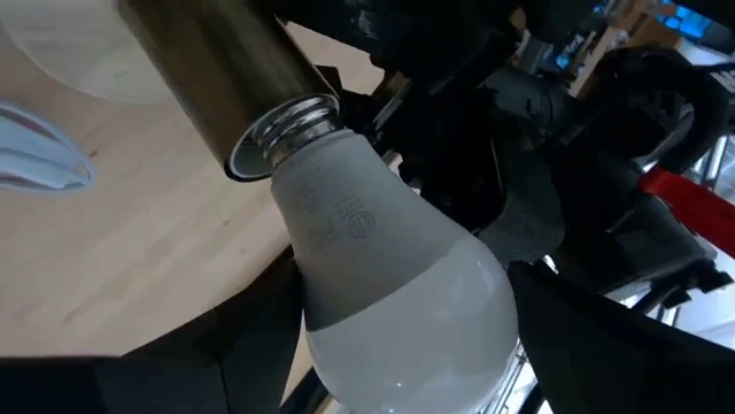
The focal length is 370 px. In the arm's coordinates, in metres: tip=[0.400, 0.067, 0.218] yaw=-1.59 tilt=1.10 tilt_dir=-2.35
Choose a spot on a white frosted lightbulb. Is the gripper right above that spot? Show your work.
White frosted lightbulb: at (379, 265)
Where the gripper would land: (7, 12)
Gap right in the picture ~ -0.010 m (measured parallel to the ground, though from here the point appears right of the landing spot)
Gap up in the picture ~ 0.022 m (measured parallel to the ground, though from here the point appears below the landing spot)
Picture right, in the arm's axes = (cos(yaw), sin(yaw)) = (cos(-1.59), sin(-1.59)) = (-0.019, -1.000)
Picture up, in the arm's axes = (-sin(yaw), cos(yaw)) = (1.000, -0.019)
Move = gap right * picture right + gap up * picture up = -0.010 * (-0.019, -1.000) + 0.022 * (1.000, -0.019) = (0.022, 0.010) m
Goal = tip + move = (0.400, 0.067) + (0.022, 0.010) = (0.422, 0.077) m
Length of the move = sqrt(0.022**2 + 0.010**2) = 0.024 m
Lined up (within 0.02 m)? 0.024 >= 0.02, so no
